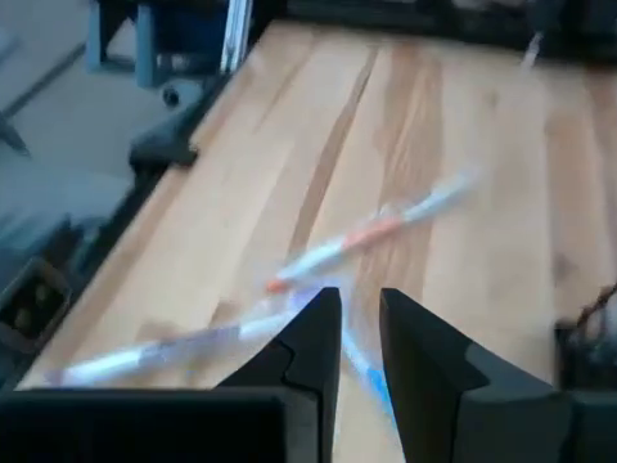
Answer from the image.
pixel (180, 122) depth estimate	413 mm
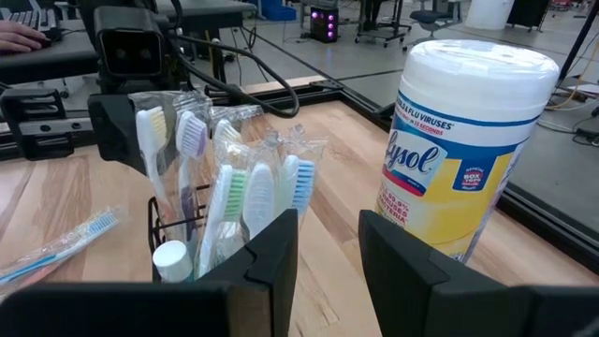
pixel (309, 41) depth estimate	4915 mm
